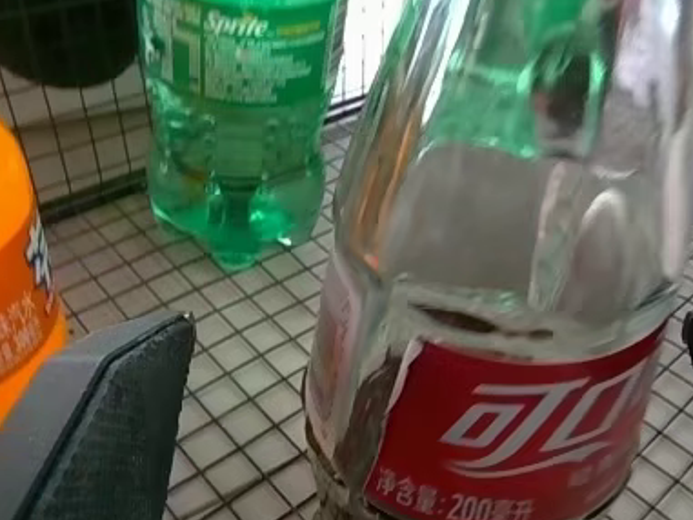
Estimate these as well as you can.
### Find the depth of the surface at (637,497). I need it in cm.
Approximately 21.1 centimetres.

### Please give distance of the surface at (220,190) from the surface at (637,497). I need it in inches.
Approximately 6.9 inches.

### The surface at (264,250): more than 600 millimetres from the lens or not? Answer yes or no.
No.

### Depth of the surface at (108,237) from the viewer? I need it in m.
Approximately 0.293 metres.

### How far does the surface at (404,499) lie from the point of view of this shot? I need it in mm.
Approximately 107 millimetres.

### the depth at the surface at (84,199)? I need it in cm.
Approximately 30.9 centimetres.

